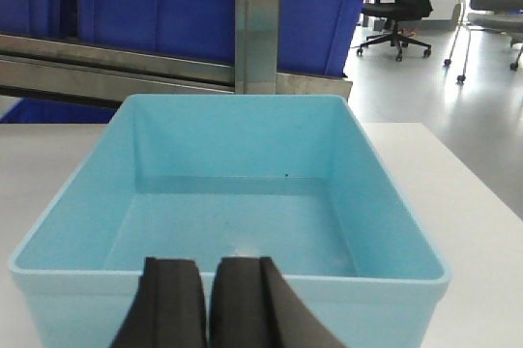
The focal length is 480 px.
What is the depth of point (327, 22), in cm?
73.6
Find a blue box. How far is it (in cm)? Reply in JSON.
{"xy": [200, 177], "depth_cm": 55.6}
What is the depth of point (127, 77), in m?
0.727
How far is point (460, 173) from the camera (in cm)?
58.1
